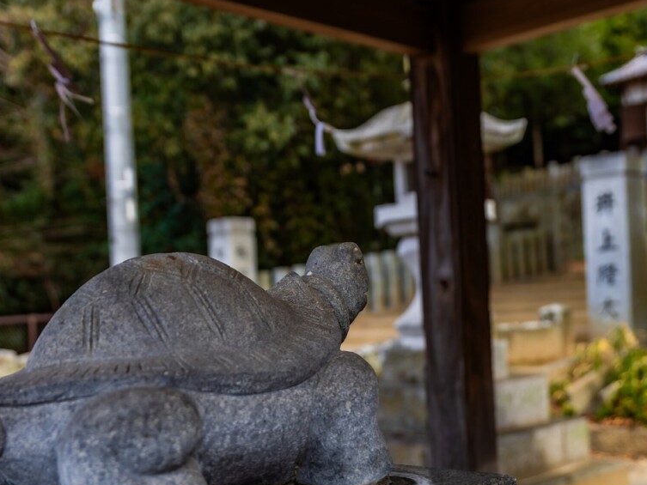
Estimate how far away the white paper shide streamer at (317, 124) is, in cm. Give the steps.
Edge pixels: (307, 92), (321, 156)
Actual size: about 33.1 cm
Size in pixels = sqrt((321 - 307)^2 + (156 - 92)^2) = 66 px
Focal length: about 850 px
Depth = focal length * actual size / size in pixels = 850 * 33.1 / 66 = 426.3 cm
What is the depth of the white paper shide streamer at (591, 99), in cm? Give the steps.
Edge pixels: (574, 64), (609, 134)
Actual size: about 36.7 cm
Size in pixels = sqrt((609 - 574)^2 + (134 - 64)^2) = 78 px
Depth = focal length * actual size / size in pixels = 850 * 36.7 / 78 = 399.9 cm
